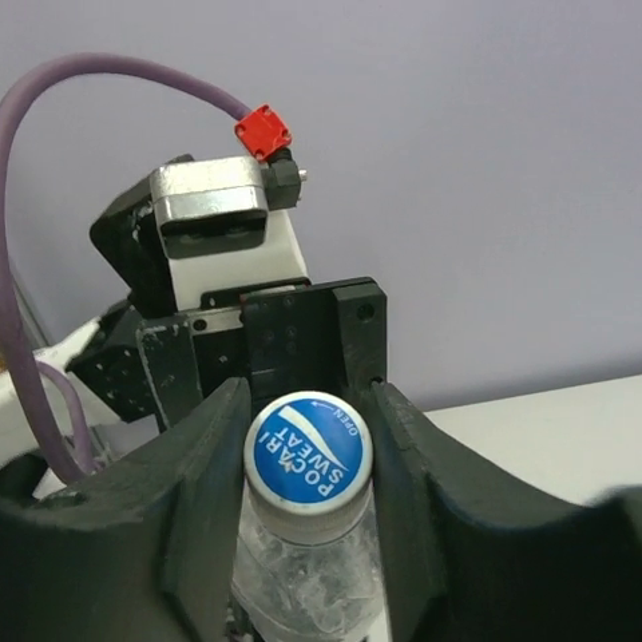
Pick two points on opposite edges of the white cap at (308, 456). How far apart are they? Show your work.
Actual size ≈ 3.4 cm
Opposite edges: (308, 391), (308, 543)
Size in the image = 543 − 391 = 152 px
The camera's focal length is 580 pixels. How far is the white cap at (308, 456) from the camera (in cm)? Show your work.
Depth = focal length × actual size / size in the image = 580 × 3.4 / 152 = 13.0 cm
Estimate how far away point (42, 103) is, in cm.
55.6
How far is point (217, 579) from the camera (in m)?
0.103
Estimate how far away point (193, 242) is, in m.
0.242
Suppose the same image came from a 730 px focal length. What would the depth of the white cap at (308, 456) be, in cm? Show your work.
Depth = focal length × actual size / size in the image = 730 × 3.4 / 152 = 16.3 cm
